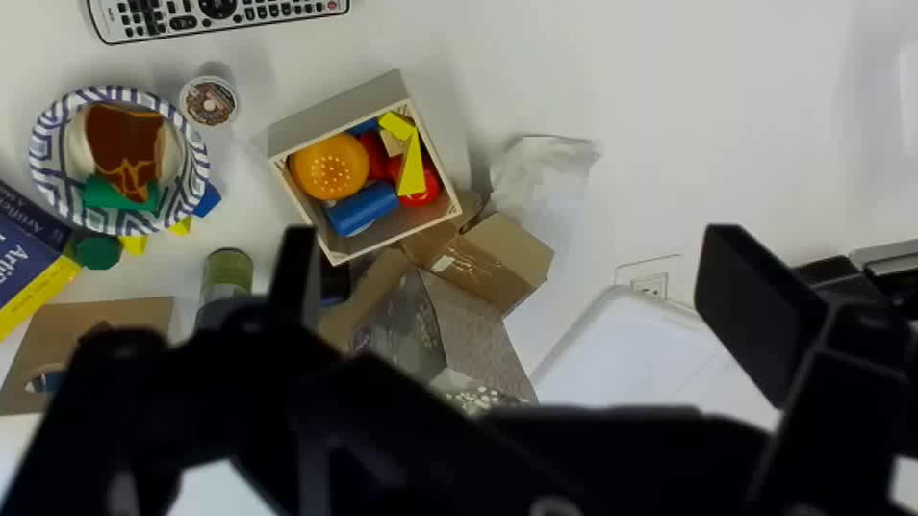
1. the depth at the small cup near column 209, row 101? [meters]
0.584 meters.
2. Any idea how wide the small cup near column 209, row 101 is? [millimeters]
48 millimeters.
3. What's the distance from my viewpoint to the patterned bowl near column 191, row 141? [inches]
23.7 inches.
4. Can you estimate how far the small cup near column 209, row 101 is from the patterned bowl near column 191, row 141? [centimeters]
4.1 centimeters.
